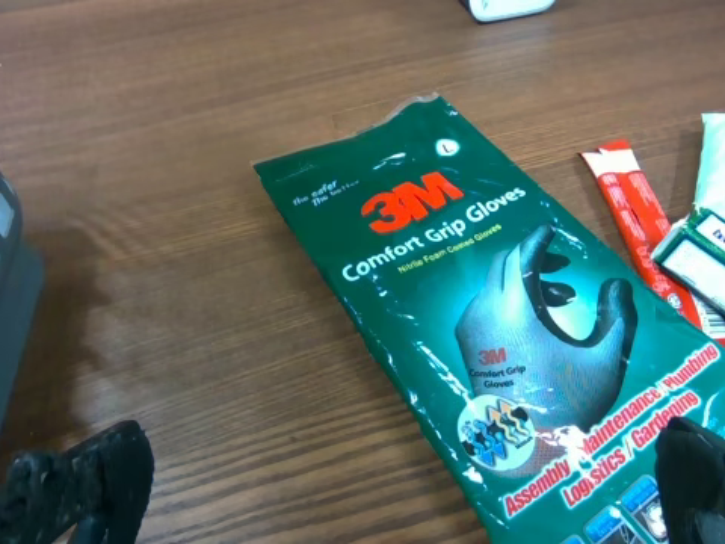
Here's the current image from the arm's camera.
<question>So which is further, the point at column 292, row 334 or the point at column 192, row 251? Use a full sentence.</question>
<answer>Of the point at column 292, row 334 and the point at column 192, row 251, the more remote from the camera is the point at column 192, row 251.</answer>
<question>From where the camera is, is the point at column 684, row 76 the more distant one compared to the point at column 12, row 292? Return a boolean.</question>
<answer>True</answer>
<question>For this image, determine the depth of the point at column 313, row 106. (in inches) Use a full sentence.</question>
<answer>The camera is separated from the point at column 313, row 106 by 14.6 inches.</answer>
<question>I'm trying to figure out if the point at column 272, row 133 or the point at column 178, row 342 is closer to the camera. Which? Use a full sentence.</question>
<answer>Weighing the point at column 272, row 133 against the point at column 178, row 342 for camera distance, the nearer is the point at column 178, row 342.</answer>
